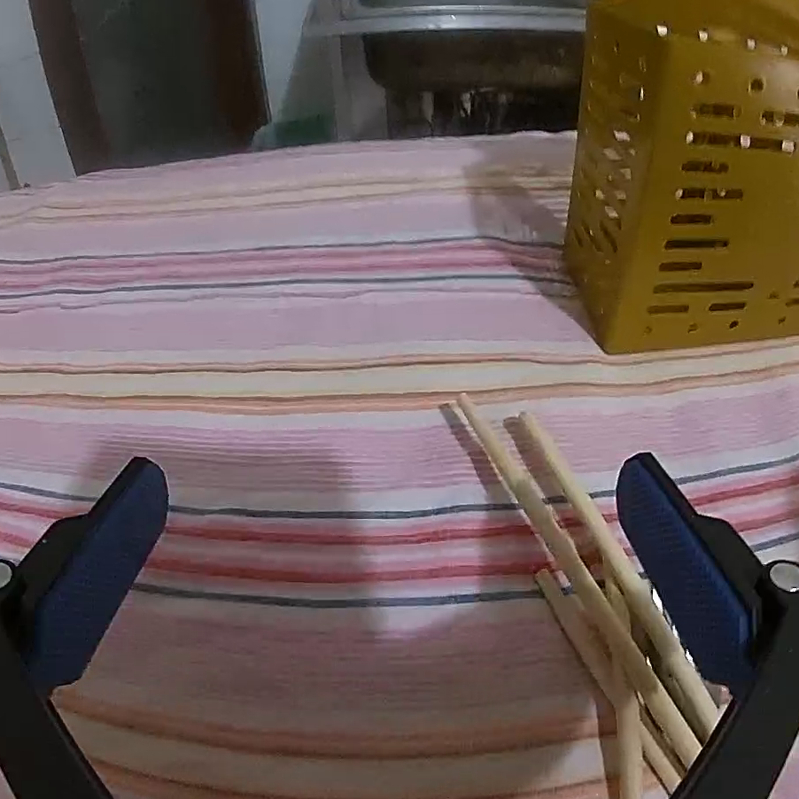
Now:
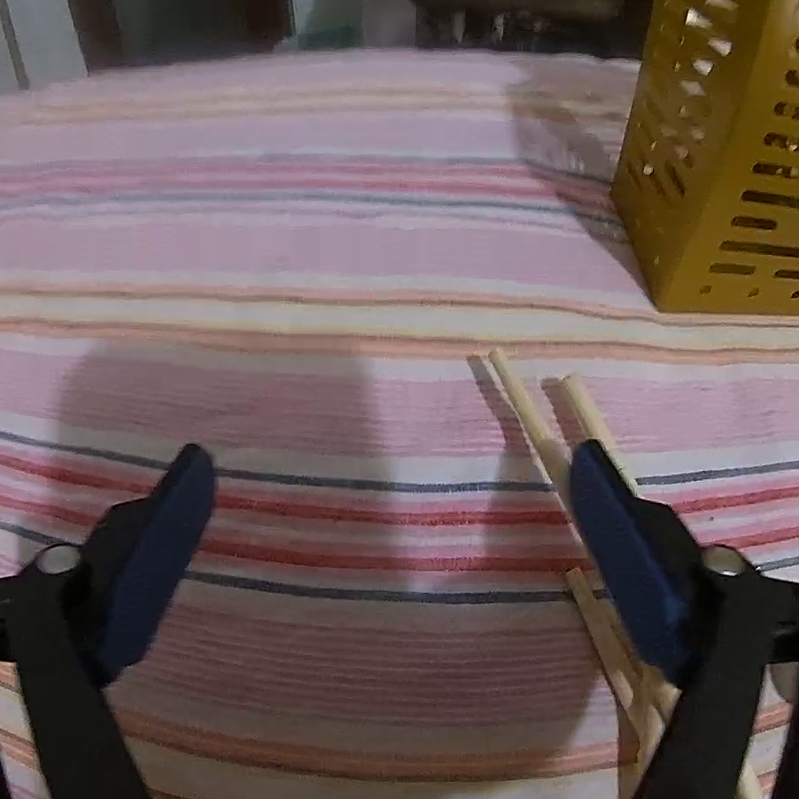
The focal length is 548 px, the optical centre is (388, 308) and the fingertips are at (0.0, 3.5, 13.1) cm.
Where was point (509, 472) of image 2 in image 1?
[481, 496]
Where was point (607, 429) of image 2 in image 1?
[562, 455]
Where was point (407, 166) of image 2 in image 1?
[381, 249]
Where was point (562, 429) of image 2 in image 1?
[523, 458]
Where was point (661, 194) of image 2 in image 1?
[599, 252]
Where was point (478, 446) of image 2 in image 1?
[452, 477]
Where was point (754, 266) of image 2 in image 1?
[688, 304]
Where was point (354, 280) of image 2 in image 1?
[339, 350]
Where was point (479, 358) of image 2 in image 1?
[449, 406]
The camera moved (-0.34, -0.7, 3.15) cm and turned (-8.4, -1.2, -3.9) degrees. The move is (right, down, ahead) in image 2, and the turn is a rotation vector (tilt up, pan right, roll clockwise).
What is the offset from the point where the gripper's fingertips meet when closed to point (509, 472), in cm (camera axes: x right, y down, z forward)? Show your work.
Same point in image 1: (481, 496)
Lens distortion: too large to triangulate
Estimated depth: about 14.0 cm
Right of the camera: about 3.3 cm
Down from the camera: about 4.4 cm
From the fingertips = (right, down, depth) - fingertips = (3.3, 4.4, 14.0) - (0.0, 3.5, 13.1) = (3.3, 0.9, 0.9) cm
Would closing now pinch that exact spot? maybe
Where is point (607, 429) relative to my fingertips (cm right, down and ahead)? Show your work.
Same point in image 1: (562, 455)
Lens distortion: too large to triangulate
Estimated depth: about 14.6 cm
Right of the camera: about 6.3 cm
Down from the camera: about 3.5 cm
From the fingertips = (right, down, depth) - fingertips = (6.3, 3.5, 14.6) - (0.0, 3.5, 13.1) = (6.3, 0.0, 1.5) cm
Would closing now pinch that exact spot? no
